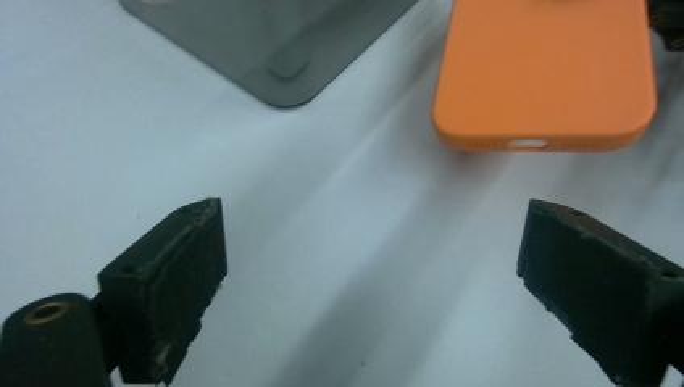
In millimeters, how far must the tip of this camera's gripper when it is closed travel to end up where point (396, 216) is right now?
67

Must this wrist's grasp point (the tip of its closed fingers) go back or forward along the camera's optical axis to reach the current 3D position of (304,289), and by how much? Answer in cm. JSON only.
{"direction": "forward", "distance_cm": 4.7}

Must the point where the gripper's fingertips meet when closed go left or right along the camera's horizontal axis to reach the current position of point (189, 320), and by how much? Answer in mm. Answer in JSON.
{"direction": "left", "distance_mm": 42}

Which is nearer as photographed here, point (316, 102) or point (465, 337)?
point (465, 337)

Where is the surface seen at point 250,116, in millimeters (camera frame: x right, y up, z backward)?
(-52, 44, -200)

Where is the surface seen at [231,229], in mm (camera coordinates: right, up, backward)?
(-54, -18, -171)

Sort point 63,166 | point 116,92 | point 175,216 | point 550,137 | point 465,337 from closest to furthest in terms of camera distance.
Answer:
1. point 175,216
2. point 550,137
3. point 465,337
4. point 63,166
5. point 116,92

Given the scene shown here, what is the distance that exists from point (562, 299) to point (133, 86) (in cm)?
23.3

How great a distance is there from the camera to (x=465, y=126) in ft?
0.44

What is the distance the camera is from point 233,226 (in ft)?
0.56

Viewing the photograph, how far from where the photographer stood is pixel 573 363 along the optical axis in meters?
0.15

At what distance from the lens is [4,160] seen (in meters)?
0.18

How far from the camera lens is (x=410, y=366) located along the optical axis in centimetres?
14.9

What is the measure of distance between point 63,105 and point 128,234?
9.5cm

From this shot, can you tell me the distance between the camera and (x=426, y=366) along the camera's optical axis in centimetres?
14.9

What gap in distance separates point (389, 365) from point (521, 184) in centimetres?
11.6

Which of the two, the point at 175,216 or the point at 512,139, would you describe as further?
the point at 512,139

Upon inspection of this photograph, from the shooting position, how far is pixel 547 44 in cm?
13.7

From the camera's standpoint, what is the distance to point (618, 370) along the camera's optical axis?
0.215 ft

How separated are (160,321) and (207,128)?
0.15m

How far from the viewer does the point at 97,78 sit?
208 millimetres

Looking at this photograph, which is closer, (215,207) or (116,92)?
(215,207)

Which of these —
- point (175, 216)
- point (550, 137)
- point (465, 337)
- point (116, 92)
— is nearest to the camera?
point (175, 216)

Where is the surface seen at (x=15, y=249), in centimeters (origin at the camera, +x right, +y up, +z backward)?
(-15.4, -2.6, -16.3)

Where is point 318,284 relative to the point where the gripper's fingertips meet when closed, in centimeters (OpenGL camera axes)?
(-2.0, -3.5, -4.8)

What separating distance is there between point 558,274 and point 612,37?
4.17 inches

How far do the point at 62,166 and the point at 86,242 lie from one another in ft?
0.16
